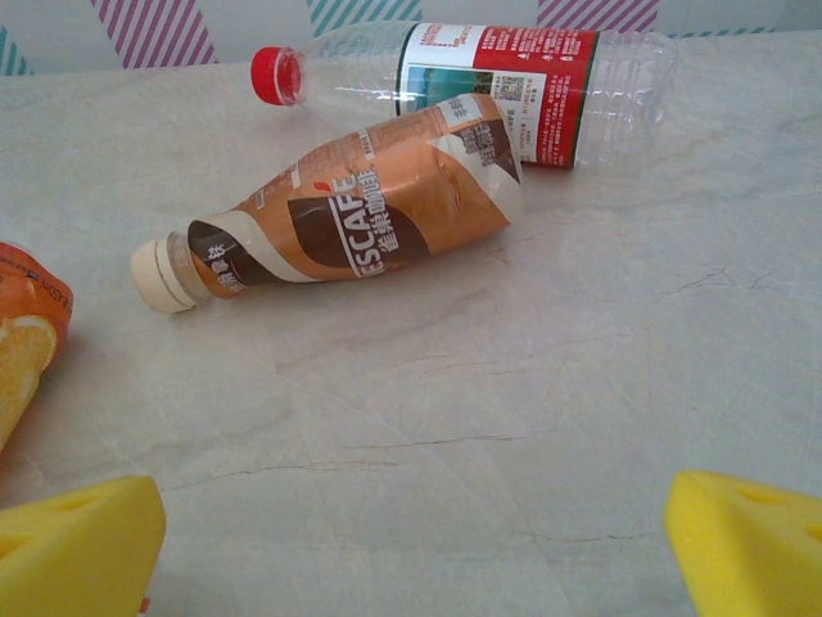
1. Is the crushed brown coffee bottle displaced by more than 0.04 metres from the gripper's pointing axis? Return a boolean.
False
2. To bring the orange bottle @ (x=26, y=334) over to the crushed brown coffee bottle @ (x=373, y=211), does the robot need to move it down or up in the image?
Up
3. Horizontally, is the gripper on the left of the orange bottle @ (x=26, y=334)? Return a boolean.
False
